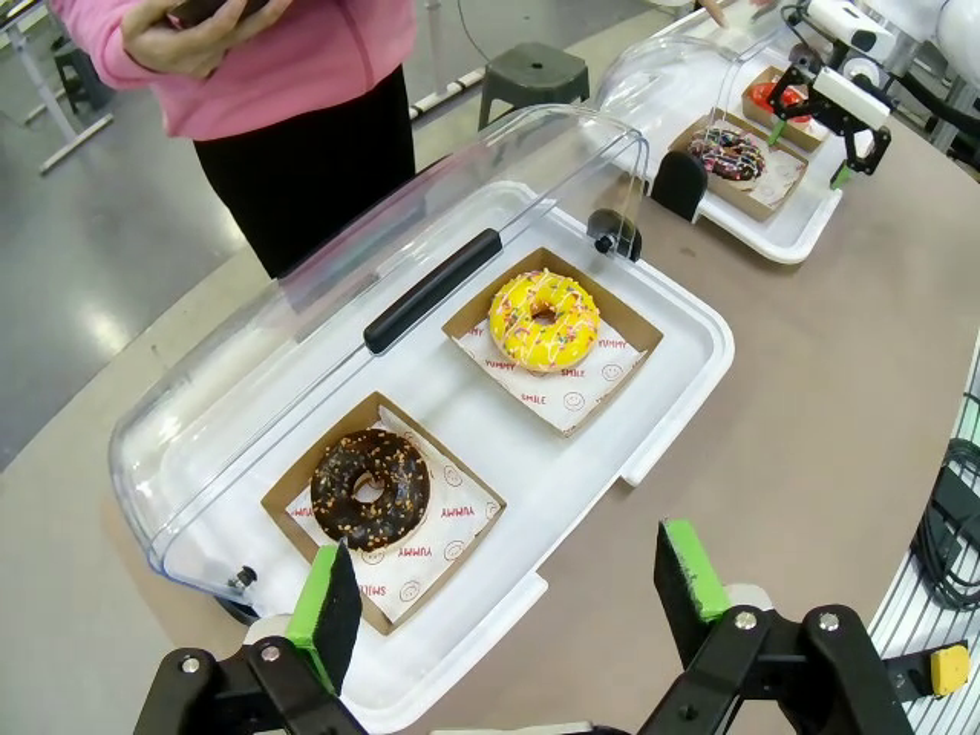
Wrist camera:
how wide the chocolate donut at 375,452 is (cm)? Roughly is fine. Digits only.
9

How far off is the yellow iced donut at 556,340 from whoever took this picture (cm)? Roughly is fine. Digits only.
45

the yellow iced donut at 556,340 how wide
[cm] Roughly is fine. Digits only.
9

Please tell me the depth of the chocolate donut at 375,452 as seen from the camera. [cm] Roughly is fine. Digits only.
41

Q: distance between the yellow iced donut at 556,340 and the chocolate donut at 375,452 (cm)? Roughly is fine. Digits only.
17

